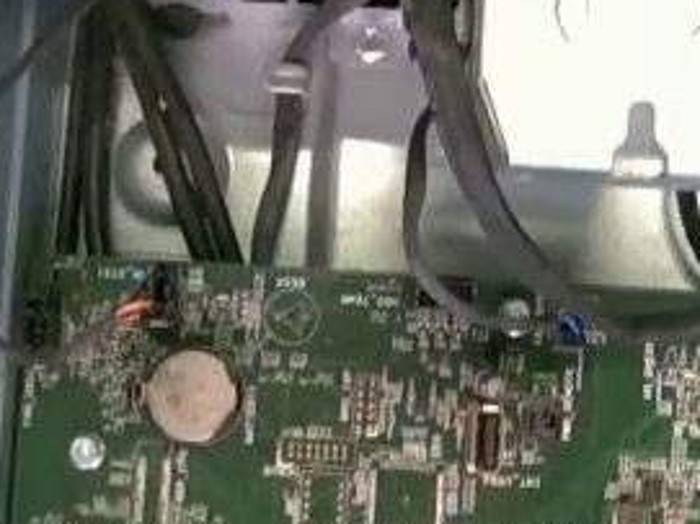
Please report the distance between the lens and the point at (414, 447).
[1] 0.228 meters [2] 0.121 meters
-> [1]
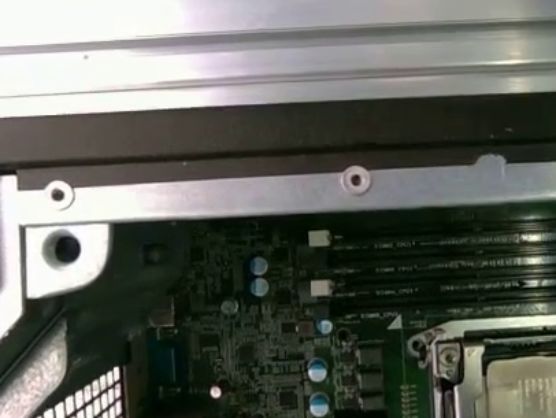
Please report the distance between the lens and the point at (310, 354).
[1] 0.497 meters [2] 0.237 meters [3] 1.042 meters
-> [2]
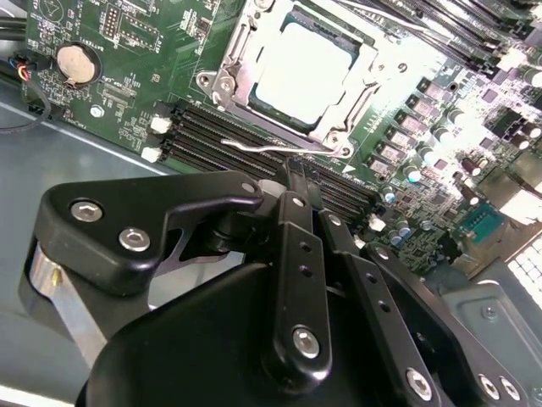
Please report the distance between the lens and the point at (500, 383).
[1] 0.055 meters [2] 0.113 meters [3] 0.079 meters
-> [3]
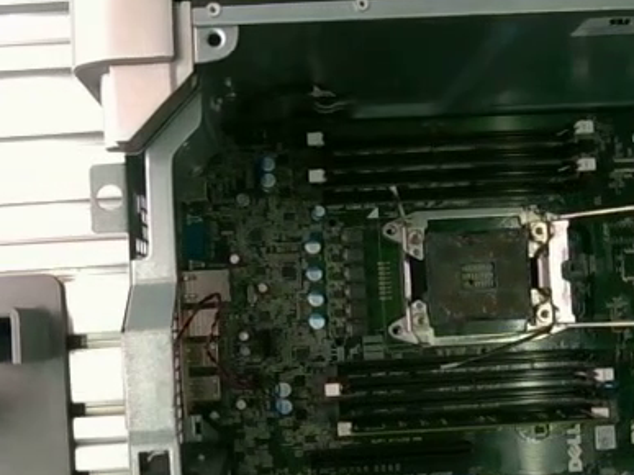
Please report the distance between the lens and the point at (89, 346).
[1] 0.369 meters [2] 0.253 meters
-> [1]
